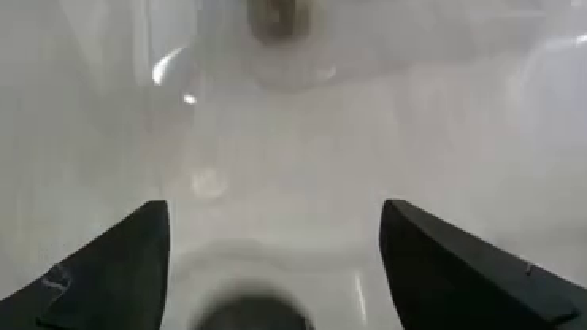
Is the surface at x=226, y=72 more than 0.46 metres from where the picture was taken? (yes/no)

No

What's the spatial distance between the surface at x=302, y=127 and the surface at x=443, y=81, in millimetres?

Straight line: 105 millimetres.

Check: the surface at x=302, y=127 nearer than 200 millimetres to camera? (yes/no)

No

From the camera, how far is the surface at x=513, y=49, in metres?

0.383 metres, roughly.

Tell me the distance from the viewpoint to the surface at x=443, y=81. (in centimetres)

36.7 centimetres.

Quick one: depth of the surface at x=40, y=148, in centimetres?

Approximately 32.9 centimetres.

